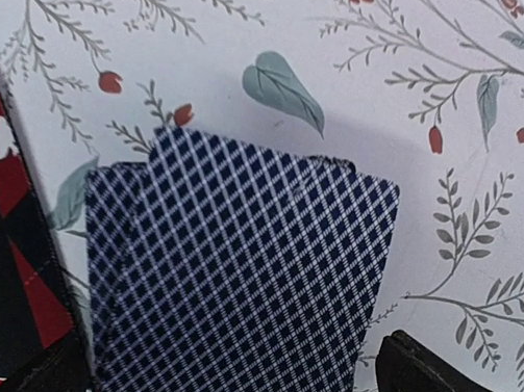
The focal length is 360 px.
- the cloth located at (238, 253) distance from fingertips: 3.8 cm.
